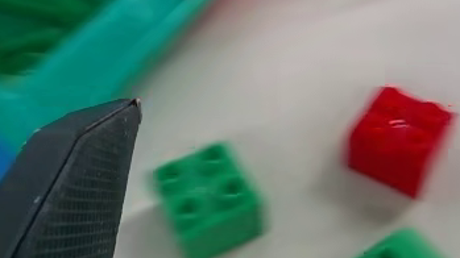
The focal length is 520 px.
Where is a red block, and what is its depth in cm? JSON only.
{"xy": [398, 134], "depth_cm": 18.7}
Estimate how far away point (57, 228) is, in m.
0.066
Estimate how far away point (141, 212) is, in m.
0.186
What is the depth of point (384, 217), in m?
0.177
